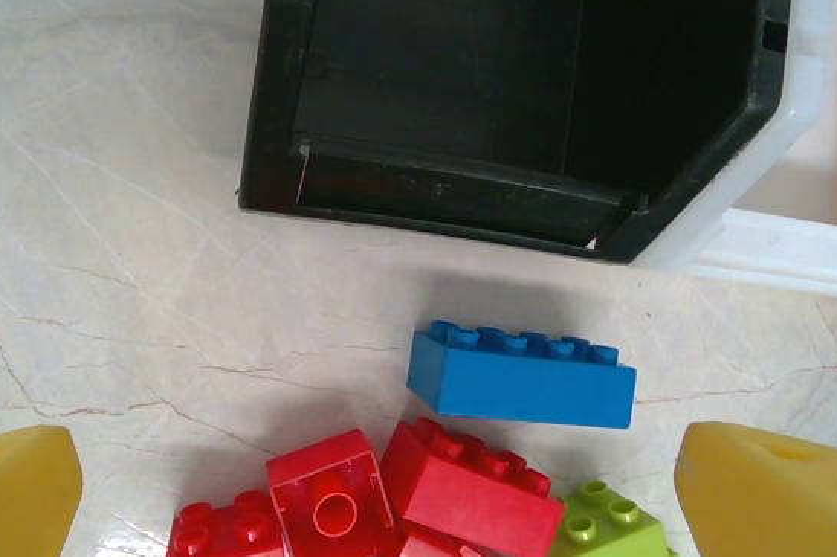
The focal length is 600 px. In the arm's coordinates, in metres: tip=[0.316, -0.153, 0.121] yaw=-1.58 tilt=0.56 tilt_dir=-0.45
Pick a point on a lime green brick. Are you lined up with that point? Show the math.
Lime green brick: pixel (602, 534)
Going straight down, the gripper lands at: (290, 356)
Offset right in the picture: about 0.094 m
Offset up in the picture: about -0.056 m
Picture right, in the arm's axes = (cos(yaw), sin(yaw)) = (cos(-1.58), sin(-1.58)) = (-0.009, -1.000)
Picture up, in the arm's axes = (-sin(yaw), cos(yaw)) = (1.000, -0.009)
Move = offset right * picture right + offset up * picture up = 0.094 * (-0.009, -1.000) + (-0.056) * (1.000, -0.009) = (-0.057, -0.093) m
Goal = tip + move = (0.316, -0.153) + (-0.057, -0.093) = (0.259, -0.246) m
Distance to move = sqrt((-0.057)^2 + (-0.093)^2) = 0.109 m
Lined up (within 0.02 m)? 0.109 >= 0.02, so no
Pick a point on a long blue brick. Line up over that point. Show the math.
Long blue brick: pixel (520, 374)
Going straight down, the gripper lands at: (290, 356)
Offset right in the picture: about 0.062 m
Offset up in the picture: about -0.002 m
Picture right, in the arm's axes = (cos(yaw), sin(yaw)) = (cos(-1.58), sin(-1.58)) = (-0.009, -1.000)
Picture up, in the arm's axes = (-sin(yaw), cos(yaw)) = (1.000, -0.009)
Move = offset right * picture right + offset up * picture up = 0.062 * (-0.009, -1.000) + (-0.002) * (1.000, -0.009) = (-0.003, -0.062) m
Goal = tip + move = (0.316, -0.153) + (-0.003, -0.062) = (0.313, -0.215) m
Distance to move = sqrt((-0.003)^2 + (-0.062)^2) = 0.062 m
Lined up before moving (within 0.02 m)? 0.062 >= 0.02, so no
